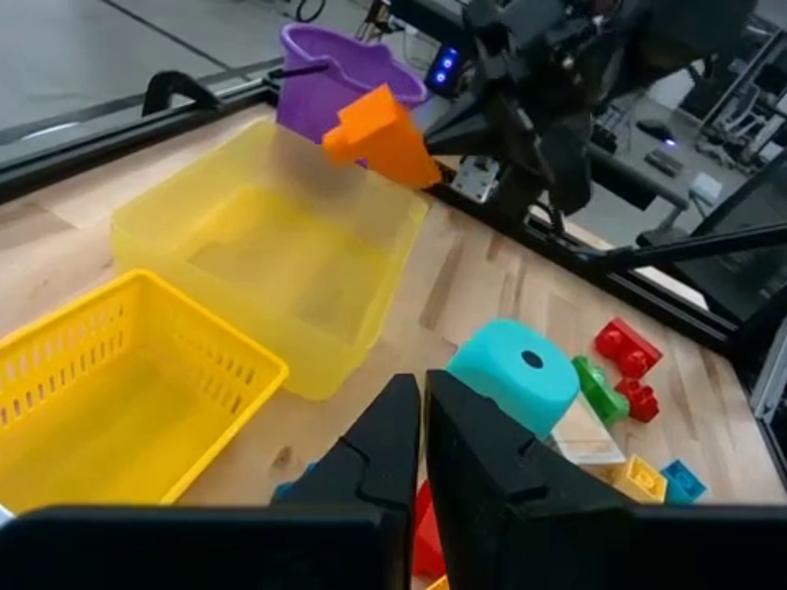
If the arms must not cross, with one working from the image's left and the other from its right, which object goes to the right arm, the blue brick located at column 686, row 489 or the teal die located at column 515, row 367? -> the blue brick
To make the blue brick located at column 686, row 489 bump the teal die located at column 515, row 367 by a sideways shove, should the shove go rightward or leftward, as the camera sees it? -> leftward
If the teal die located at column 515, row 367 and the blue brick located at column 686, row 489 swapped places, would the teal die located at column 515, row 367 look bigger to the camera afterward? -> no
Suppose a laser rangefinder on the camera measures both. Which reflection returns sooner, the teal die located at column 515, row 367 or the blue brick located at column 686, row 489? -> the teal die
Trimming the image upward from its lower edge, which of the blue brick located at column 686, row 489 or the teal die located at column 515, row 367 is the last to be trimmed off? -> the teal die
